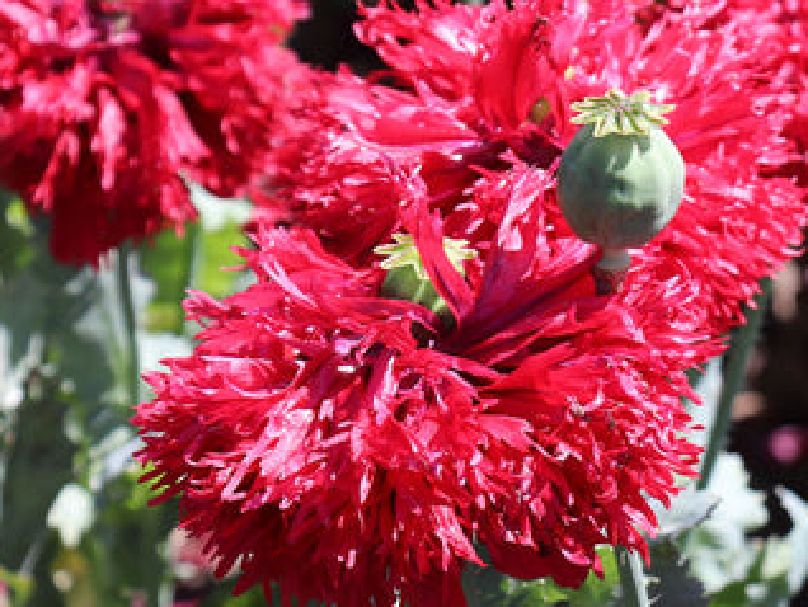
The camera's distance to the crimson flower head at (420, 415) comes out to 44 cm.
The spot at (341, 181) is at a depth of 48 cm.
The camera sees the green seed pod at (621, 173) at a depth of 44 cm.
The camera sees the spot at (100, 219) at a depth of 59 cm.
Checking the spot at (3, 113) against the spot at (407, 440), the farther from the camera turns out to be the spot at (3, 113).
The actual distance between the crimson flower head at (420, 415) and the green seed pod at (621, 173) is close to 5 cm.
